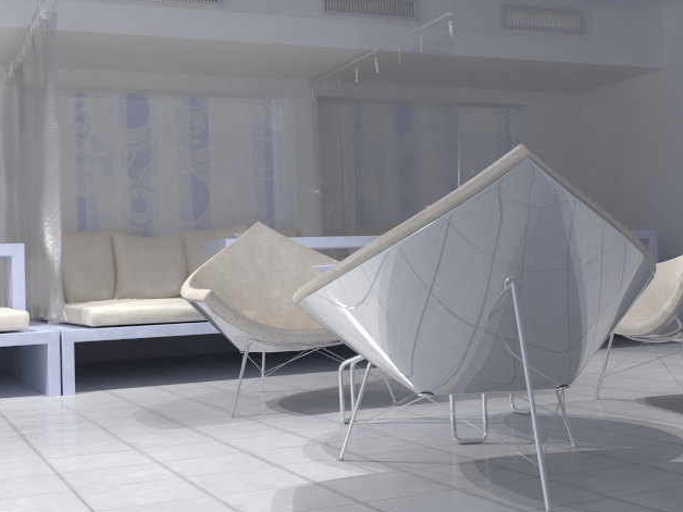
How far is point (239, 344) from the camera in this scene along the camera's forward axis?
12.5 feet

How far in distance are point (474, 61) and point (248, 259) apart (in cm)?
336

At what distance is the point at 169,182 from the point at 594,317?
510 centimetres

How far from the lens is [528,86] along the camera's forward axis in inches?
312

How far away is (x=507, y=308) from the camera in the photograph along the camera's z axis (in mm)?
2175

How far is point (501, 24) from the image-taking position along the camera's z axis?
682cm

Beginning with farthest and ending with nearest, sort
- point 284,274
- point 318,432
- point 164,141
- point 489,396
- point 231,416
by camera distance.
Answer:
point 164,141, point 284,274, point 489,396, point 231,416, point 318,432

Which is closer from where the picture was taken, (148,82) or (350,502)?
(350,502)

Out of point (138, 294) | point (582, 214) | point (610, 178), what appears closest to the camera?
point (582, 214)

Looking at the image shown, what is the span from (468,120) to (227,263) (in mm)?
4462

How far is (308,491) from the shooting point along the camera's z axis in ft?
7.43

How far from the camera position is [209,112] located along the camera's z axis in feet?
23.4

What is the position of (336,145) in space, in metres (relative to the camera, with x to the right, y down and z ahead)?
(-0.04, -0.80, 6.89)

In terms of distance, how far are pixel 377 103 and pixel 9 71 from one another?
7.74ft

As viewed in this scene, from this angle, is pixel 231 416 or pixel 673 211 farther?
pixel 673 211

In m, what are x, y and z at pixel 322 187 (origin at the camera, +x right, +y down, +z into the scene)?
(-0.14, -0.50, 7.07)

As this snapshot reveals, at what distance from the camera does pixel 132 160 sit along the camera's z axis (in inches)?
270

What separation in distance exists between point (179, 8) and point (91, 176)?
1.54m

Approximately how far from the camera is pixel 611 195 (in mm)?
8079

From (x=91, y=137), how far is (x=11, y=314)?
2.61 metres

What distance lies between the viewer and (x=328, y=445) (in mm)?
2884

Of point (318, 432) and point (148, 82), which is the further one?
point (148, 82)

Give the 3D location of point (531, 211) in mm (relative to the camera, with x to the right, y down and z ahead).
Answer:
(403, -96, 2066)
